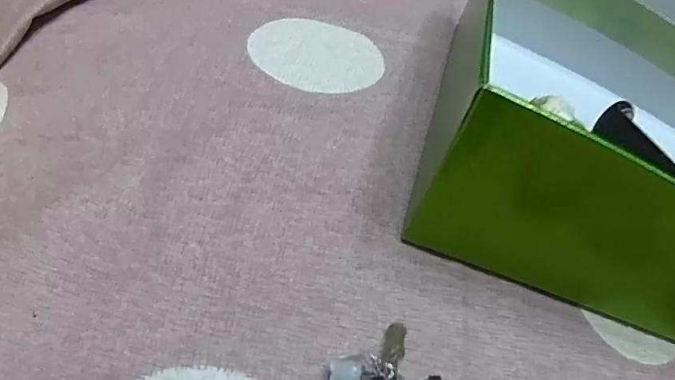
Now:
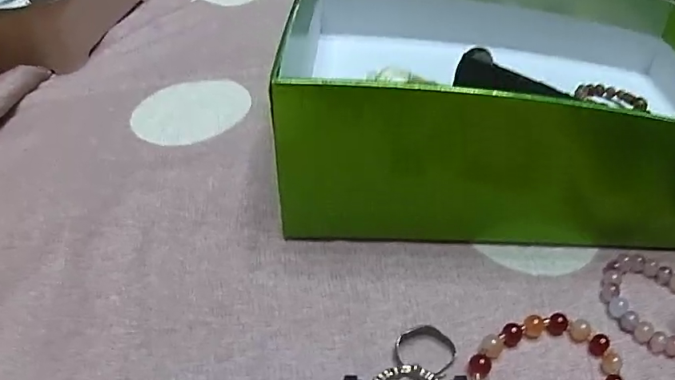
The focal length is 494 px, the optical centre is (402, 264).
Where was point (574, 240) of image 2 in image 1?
[664, 332]
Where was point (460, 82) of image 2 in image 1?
[604, 134]
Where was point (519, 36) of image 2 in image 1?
[649, 96]
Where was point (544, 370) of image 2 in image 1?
out of view
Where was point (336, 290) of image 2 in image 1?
[447, 319]
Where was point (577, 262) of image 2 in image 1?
[663, 356]
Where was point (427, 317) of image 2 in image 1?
[529, 375]
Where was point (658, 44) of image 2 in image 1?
out of view
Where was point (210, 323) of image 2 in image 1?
[306, 315]
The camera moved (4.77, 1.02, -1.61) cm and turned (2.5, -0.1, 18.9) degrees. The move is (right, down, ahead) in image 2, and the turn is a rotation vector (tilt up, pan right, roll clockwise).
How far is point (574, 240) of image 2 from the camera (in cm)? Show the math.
In image 1: (664, 332)
Lens distortion: too large to triangulate
Depth by eye ~ 21.1 cm
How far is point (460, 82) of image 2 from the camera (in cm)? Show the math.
In image 1: (604, 134)
Lens distortion: too large to triangulate
Depth by eye ~ 26.2 cm
